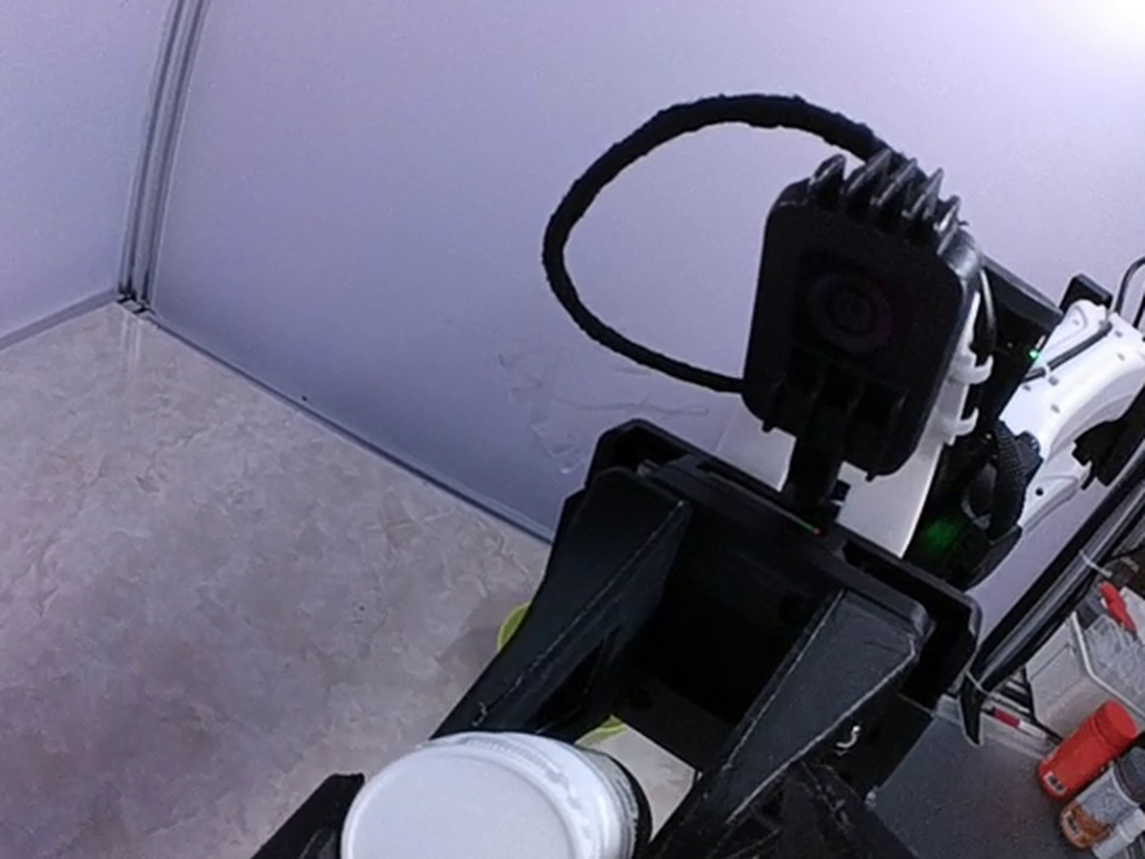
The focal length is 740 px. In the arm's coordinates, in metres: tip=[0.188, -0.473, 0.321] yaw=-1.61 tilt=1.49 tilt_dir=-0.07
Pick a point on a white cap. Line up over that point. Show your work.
White cap: pixel (468, 843)
Where the gripper would land: (578, 807)
Gap right in the image ~ -0.017 m
Gap up in the image ~ -0.015 m
Image right, in the arm's axes = (cos(yaw), sin(yaw)) = (cos(-1.61), sin(-1.61)) = (-0.039, -0.999)
Image up, in the arm's axes = (-sin(yaw), cos(yaw)) = (0.999, -0.039)
Move = gap right * image right + gap up * image up = -0.017 * (-0.039, -0.999) + (-0.015) * (0.999, -0.039) = (-0.014, 0.018) m
Target = tip + move = (0.188, -0.473) + (-0.014, 0.018) = (0.174, -0.455) m
Distance to move = sqrt((-0.014)**2 + 0.018**2) = 0.023 m
Lined up already (within 0.02 m)? 0.023 >= 0.02, so no
